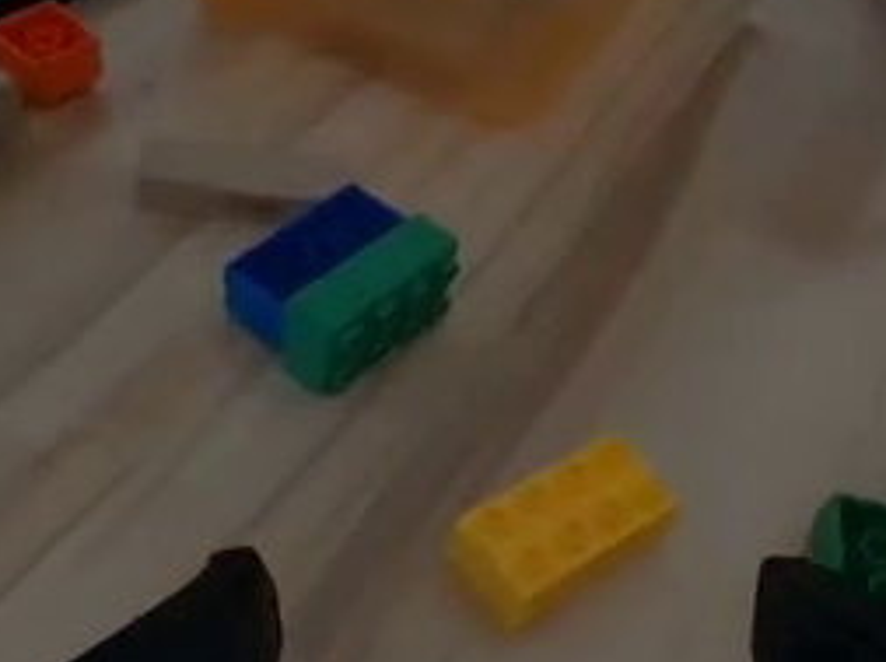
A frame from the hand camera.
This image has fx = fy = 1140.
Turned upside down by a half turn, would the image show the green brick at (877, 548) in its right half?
No.
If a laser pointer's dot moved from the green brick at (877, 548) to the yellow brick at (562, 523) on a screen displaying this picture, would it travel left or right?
Left.
